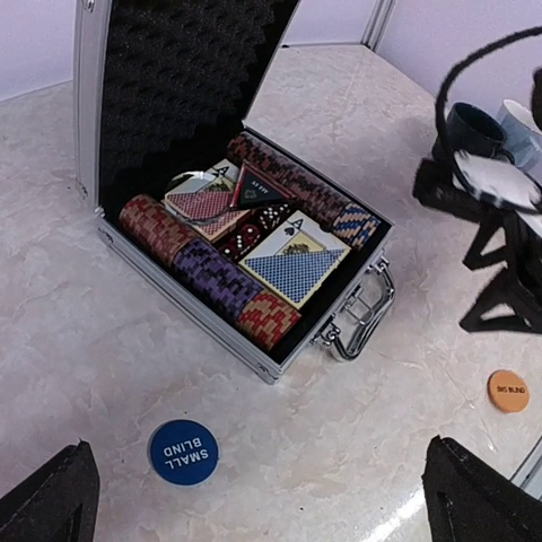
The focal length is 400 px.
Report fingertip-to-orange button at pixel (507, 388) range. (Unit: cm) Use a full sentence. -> The Euclidean distance from the gripper fingertips to the orange button at pixel (507, 388) is 35.3 centimetres.
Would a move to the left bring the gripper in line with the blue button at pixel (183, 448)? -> yes
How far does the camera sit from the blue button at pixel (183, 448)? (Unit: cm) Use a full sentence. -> The blue button at pixel (183, 448) lies at roughly 26.3 centimetres from the camera.
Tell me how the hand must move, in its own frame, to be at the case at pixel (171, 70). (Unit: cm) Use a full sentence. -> The fingertips will meet the case at pixel (171, 70) after a gripper-frame move of 6.3 centimetres left, 10.4 centimetres up and 24.9 centimetres forward.
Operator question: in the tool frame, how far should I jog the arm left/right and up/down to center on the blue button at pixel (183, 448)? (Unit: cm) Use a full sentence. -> Aligning the claw with the blue button at pixel (183, 448) in the gripper's frame takes 5.1 centimetres left and 14.2 centimetres down.
